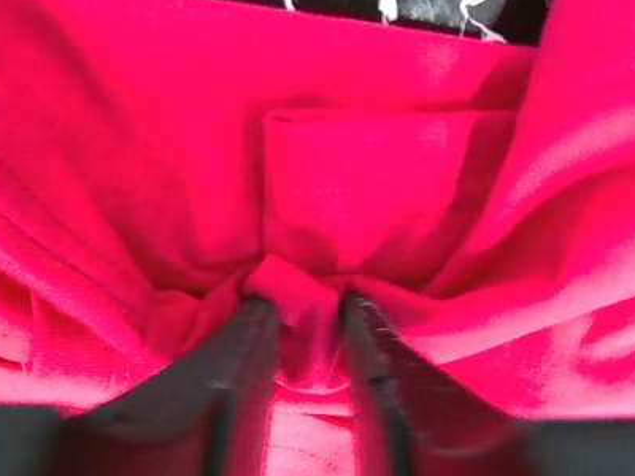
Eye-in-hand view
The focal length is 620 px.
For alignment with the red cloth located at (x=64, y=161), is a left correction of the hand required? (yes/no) yes
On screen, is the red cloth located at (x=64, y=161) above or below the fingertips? above
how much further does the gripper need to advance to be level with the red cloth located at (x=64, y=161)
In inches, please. about 0.4 in
